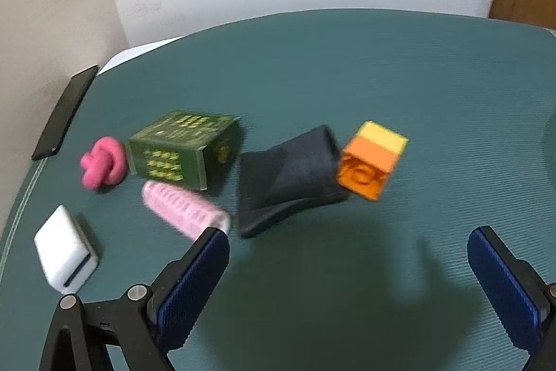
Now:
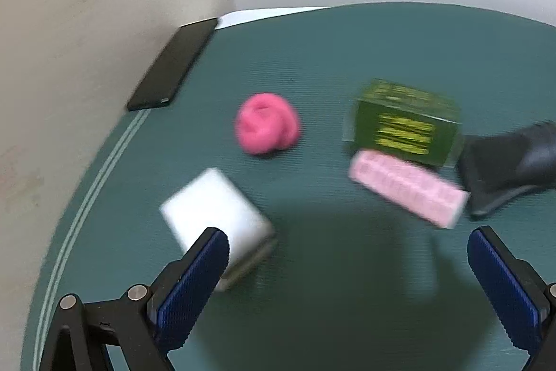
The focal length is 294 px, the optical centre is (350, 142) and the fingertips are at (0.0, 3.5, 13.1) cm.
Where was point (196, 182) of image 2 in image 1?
[51, 218]
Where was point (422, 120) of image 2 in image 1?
[169, 150]
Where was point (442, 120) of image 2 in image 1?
[185, 148]
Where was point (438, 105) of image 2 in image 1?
[198, 132]
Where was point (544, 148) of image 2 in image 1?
[302, 160]
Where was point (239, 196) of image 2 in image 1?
[72, 227]
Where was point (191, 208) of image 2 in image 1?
[46, 237]
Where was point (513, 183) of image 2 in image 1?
[275, 199]
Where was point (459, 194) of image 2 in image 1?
[209, 214]
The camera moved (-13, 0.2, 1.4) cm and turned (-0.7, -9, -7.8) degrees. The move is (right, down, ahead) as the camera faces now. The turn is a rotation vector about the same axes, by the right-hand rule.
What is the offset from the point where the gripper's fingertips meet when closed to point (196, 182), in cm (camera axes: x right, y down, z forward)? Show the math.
In image 1: (51, 218)
Lens distortion: too large to triangulate
Depth ≈ 16.0 cm
Right of the camera ≈ -9.3 cm
Down from the camera ≈ 2.4 cm
Offset = (right, down, depth) - fingertips = (-9.3, 2.4, 16.0) - (0.0, 3.5, 13.1) = (-9.3, -1.1, 2.9) cm
Would closing now pinch that exact spot? no
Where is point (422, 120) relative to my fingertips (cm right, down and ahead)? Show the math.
In image 1: (169, 150)
Lens distortion: too large to triangulate
Depth ≈ 16.4 cm
Right of the camera = (x - centre x) · depth / focal length = (422 - 350) · 16.4 / 294 = 4.0 cm
Down from the camera = (y - centre y) · depth / focal length = (120 - 142) · 16.4 / 294 = -1.2 cm
Offset = (right, down, depth) - fingertips = (4.0, -1.2, 16.4) - (0.0, 3.5, 13.1) = (4.0, -4.7, 3.3) cm
Would closing now pinch that exact spot? no
